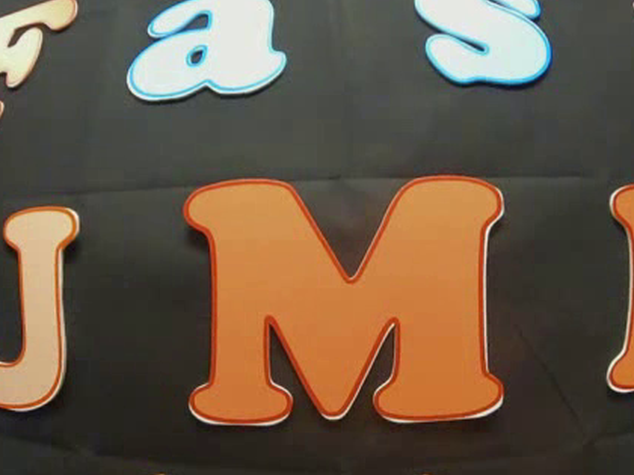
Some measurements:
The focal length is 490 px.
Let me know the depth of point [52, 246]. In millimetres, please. Around 621 millimetres.
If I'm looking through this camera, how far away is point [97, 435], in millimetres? 575 millimetres.
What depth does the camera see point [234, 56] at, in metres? Roughly 0.663 metres from the viewpoint.
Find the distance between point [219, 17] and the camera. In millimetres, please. Approximately 687 millimetres.
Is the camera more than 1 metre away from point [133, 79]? No.
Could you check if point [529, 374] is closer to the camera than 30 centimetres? No.
